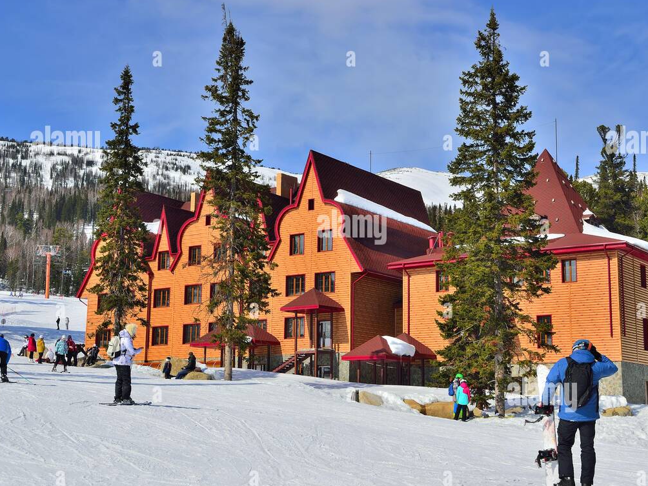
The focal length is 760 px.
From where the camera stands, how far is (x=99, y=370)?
1293 inches

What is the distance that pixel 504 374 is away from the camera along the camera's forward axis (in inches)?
1109

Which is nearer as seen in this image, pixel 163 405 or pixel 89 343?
pixel 163 405

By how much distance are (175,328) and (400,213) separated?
16.6m

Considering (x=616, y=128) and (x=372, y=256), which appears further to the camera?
(x=616, y=128)

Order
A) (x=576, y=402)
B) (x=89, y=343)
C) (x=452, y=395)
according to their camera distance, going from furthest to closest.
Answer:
(x=89, y=343)
(x=452, y=395)
(x=576, y=402)

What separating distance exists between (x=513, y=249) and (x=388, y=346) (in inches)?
371

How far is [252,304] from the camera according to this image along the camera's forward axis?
152 feet

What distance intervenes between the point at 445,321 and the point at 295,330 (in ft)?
39.7

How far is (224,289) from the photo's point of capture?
3218 centimetres

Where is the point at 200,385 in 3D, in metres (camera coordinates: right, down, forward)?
(-4.33, 5.01, 26.66)

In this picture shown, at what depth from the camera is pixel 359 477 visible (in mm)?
10737

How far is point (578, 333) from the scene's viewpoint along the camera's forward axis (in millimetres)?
35749

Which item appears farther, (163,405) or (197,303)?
(197,303)

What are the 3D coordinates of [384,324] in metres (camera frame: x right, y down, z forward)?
(3.50, 4.76, 43.78)

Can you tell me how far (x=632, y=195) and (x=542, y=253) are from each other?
1924 inches

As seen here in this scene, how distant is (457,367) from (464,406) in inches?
160

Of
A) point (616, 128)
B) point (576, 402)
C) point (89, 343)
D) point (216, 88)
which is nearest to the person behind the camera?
point (576, 402)

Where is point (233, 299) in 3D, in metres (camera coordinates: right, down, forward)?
(-3.83, 2.38, 32.18)

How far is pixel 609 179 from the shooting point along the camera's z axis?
69.3 m

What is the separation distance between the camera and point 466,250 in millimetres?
30930

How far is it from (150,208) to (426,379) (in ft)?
87.8

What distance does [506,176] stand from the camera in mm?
30495
